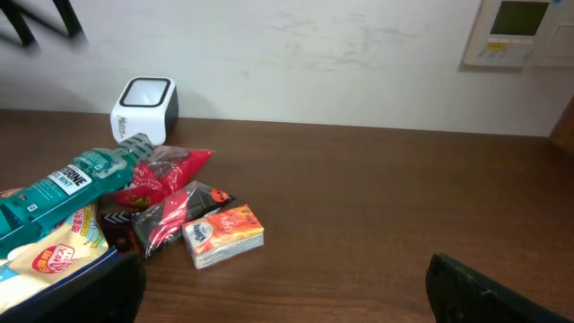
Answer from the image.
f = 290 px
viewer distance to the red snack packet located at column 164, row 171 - 14.8 inches
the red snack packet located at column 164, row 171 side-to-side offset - left 6.2 inches
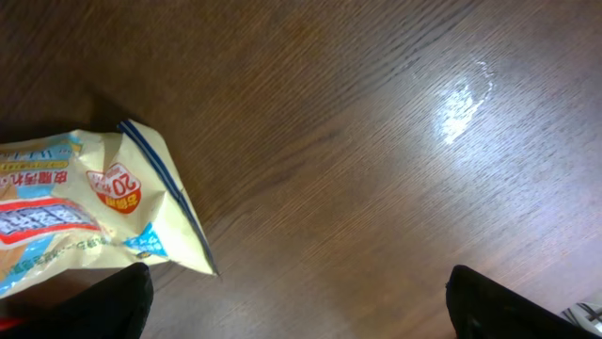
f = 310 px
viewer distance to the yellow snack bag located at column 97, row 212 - 7.5 inches
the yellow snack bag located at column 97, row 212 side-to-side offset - left 5.0 inches
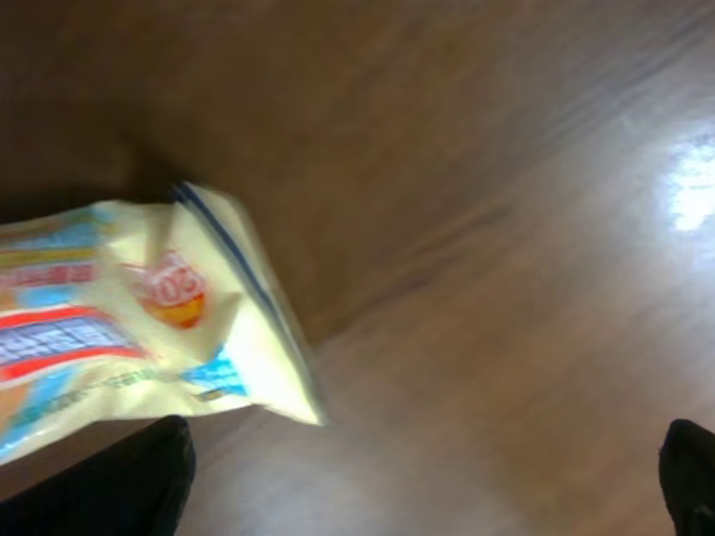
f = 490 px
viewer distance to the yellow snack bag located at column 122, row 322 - 7.6 inches
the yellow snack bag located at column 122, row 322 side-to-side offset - left 4.8 inches
